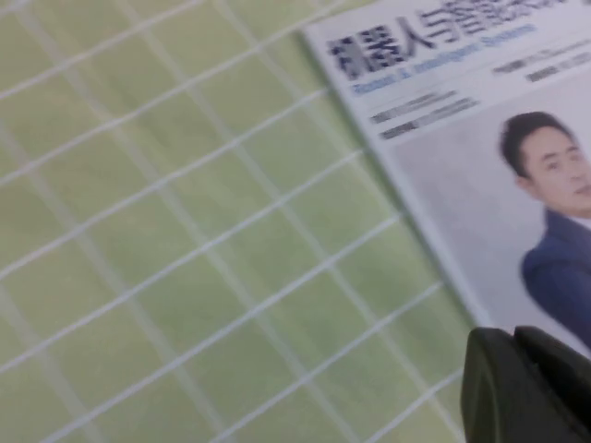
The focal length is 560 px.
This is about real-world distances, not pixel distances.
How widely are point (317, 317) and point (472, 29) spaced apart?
0.223 metres

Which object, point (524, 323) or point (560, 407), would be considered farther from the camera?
point (524, 323)

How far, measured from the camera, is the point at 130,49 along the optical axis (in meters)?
0.334

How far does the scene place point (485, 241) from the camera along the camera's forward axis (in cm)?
32.8

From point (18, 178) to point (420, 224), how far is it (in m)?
0.225

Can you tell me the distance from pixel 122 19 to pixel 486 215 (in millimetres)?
248

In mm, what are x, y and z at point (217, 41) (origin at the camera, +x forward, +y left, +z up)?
(345, 46, 116)

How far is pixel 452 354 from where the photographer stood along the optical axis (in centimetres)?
30.5

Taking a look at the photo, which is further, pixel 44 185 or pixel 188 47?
pixel 188 47

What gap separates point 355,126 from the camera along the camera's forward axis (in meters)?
0.340

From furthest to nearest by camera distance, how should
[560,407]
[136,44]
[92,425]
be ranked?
[136,44]
[92,425]
[560,407]

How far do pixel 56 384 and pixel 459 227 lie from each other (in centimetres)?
23.3

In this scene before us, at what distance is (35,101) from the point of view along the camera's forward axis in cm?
31.6

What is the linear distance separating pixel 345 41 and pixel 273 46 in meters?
0.047

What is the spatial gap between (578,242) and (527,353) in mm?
272

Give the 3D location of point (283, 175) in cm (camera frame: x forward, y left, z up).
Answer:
(32.4, 0.5, 3.1)

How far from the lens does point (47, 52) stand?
32.5 centimetres

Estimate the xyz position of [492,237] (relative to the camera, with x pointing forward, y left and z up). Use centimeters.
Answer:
(32.9, -11.8, -0.5)

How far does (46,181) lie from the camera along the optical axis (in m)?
0.304

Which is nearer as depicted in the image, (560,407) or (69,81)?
(560,407)

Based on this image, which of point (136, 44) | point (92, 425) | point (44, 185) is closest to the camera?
point (92, 425)

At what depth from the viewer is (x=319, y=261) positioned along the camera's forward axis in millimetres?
312

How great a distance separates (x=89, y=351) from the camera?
28.3cm
